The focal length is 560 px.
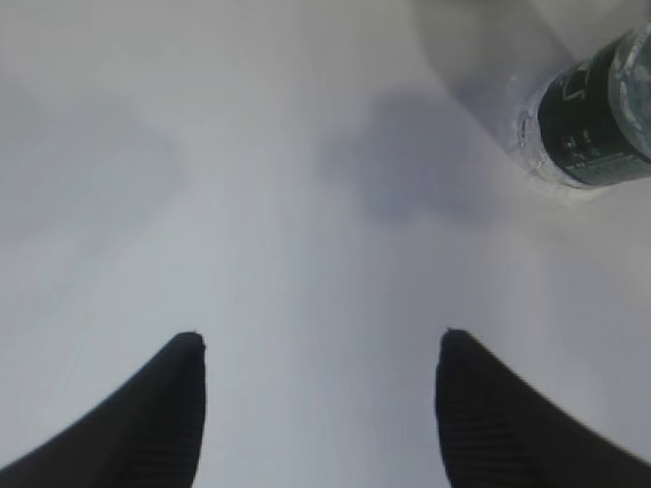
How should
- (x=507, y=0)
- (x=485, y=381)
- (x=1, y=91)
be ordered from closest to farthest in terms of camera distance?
1. (x=485, y=381)
2. (x=1, y=91)
3. (x=507, y=0)

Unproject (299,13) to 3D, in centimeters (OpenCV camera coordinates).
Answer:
(-1.3, -11.5, 27.4)

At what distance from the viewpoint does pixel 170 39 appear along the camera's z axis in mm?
266

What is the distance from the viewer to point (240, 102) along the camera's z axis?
0.887 feet

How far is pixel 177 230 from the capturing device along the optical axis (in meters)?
0.267

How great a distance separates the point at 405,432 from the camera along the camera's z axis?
0.280 meters

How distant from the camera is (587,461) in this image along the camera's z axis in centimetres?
7.4

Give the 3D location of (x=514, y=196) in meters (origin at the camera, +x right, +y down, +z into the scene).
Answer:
(0.096, -0.024, 0.287)

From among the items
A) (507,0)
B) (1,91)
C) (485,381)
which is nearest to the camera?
(485,381)

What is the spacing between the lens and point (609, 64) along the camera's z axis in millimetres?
211

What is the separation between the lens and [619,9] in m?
0.293

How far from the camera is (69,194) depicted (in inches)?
10.28

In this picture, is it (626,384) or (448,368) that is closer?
(448,368)

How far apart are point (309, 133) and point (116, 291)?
0.120 m

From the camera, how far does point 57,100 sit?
0.260 m

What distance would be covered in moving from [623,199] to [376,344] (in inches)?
5.82

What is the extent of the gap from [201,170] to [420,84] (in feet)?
0.386

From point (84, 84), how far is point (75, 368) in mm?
134

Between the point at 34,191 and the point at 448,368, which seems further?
the point at 34,191

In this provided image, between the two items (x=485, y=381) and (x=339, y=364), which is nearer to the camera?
(x=485, y=381)

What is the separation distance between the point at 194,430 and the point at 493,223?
212 millimetres

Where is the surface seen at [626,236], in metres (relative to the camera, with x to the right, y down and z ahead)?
(0.154, -0.004, 0.294)

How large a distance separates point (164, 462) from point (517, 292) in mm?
231
